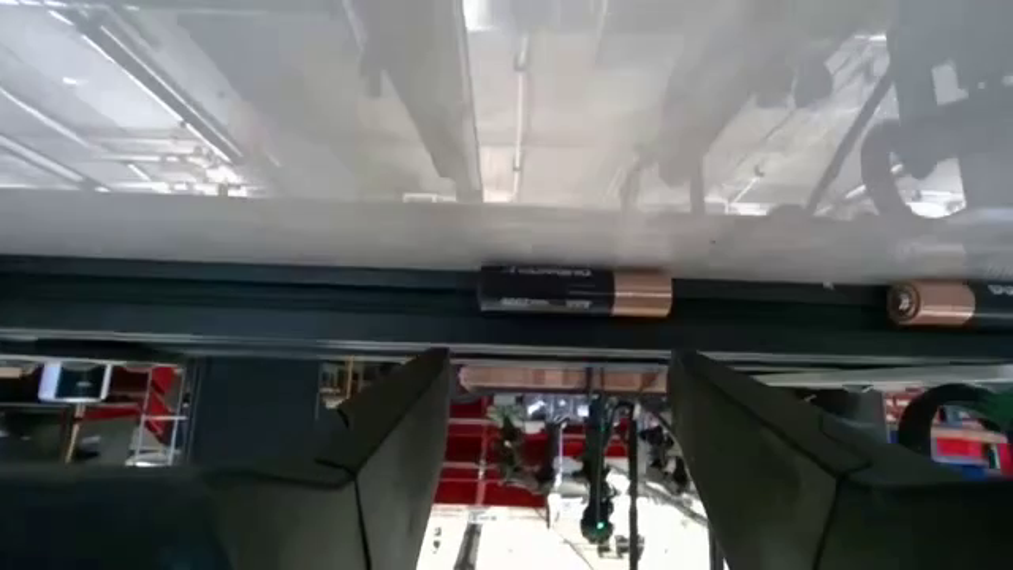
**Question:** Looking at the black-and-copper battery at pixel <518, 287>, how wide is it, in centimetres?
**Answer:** 1.1 cm

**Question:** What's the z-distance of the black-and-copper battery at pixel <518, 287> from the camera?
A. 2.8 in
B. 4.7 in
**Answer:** B

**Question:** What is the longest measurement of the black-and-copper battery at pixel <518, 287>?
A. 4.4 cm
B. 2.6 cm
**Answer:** A

